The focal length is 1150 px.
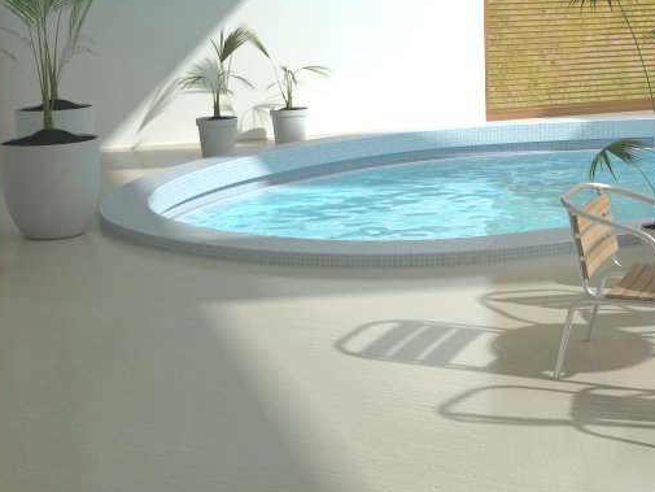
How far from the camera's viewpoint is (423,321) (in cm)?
553

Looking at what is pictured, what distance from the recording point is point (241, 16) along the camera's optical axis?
12.2 metres

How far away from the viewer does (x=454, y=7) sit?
1283 centimetres

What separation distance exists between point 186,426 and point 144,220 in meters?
3.71

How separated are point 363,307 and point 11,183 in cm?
296

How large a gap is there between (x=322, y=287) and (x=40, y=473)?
2476 millimetres

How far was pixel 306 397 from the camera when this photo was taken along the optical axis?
4.58 m

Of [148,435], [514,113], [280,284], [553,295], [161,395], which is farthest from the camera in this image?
[514,113]

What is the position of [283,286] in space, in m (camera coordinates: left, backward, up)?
(0.24, -6.30, -0.21)

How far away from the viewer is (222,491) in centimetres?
378

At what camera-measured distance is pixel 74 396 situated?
474cm

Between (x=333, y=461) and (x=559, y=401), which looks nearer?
(x=333, y=461)

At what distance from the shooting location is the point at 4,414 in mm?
4575

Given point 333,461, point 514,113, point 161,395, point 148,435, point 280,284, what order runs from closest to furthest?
1. point 333,461
2. point 148,435
3. point 161,395
4. point 280,284
5. point 514,113

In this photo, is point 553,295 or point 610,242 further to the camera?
point 553,295

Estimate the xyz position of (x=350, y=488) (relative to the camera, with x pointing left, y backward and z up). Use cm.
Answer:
(-8, -375, -77)

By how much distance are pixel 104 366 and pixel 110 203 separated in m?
3.66

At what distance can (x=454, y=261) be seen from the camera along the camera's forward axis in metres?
6.59

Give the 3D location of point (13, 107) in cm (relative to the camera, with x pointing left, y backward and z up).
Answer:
(316, -1177, 141)

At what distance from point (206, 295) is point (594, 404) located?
2.49m

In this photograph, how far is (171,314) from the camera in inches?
230

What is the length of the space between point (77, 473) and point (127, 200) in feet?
15.9

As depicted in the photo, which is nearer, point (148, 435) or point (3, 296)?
point (148, 435)
